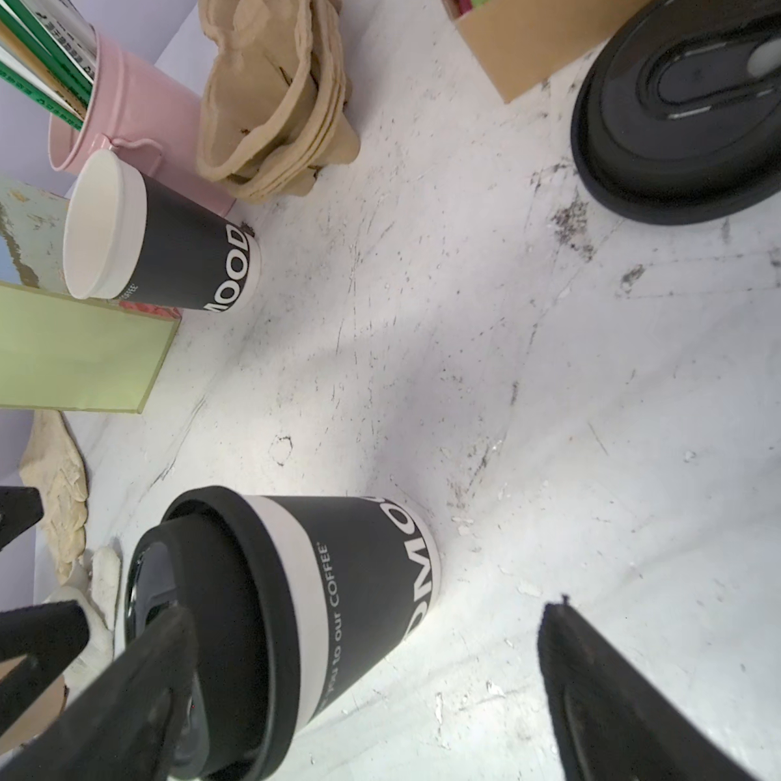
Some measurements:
If the lid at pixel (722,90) and the cup were both pushed leftward across the camera's view, which of the lid or the cup would be in the lead?
the cup
To bring the lid toward the cup, should the gripper drag it rightward in the image?
no
Suppose a cable pulls the lid and the cup toward the lens at the same speed. Does the cup arrive first?
no
If a photographer sorted just the cup and the lid into near and far layers, would the cup go in the background or the foreground?
the background
Suppose the picture is drawn on a screen starting at its top row. Which shows up first, the lid or the cup?
the lid
